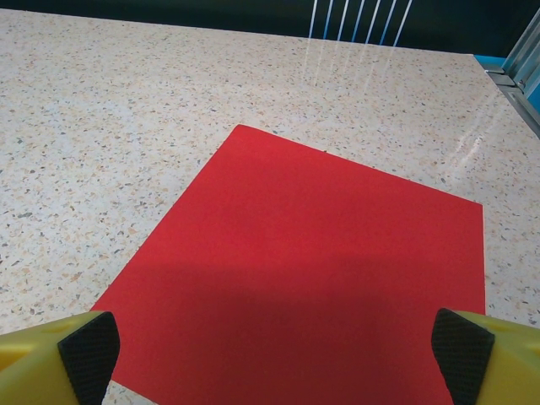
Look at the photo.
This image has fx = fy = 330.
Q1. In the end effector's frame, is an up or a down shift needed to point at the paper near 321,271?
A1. down

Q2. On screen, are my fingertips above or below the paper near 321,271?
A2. below

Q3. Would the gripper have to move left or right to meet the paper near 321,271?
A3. right

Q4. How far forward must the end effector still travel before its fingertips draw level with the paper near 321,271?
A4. ~89 millimetres

